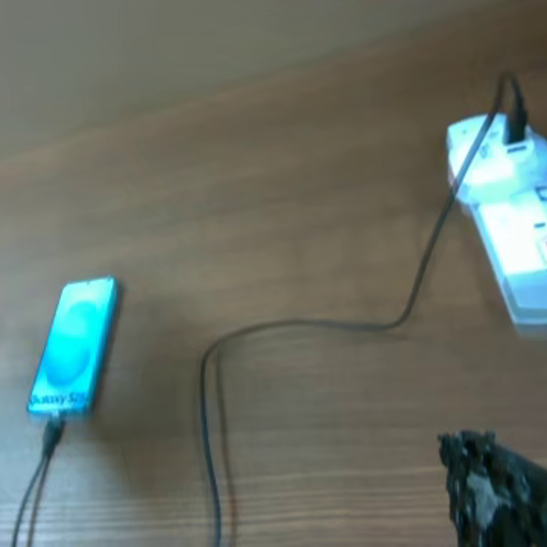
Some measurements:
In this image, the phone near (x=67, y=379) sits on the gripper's left.
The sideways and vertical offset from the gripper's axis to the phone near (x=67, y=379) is 13.9 cm left and 21.5 cm down.
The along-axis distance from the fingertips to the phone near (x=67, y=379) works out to 31.0 cm.
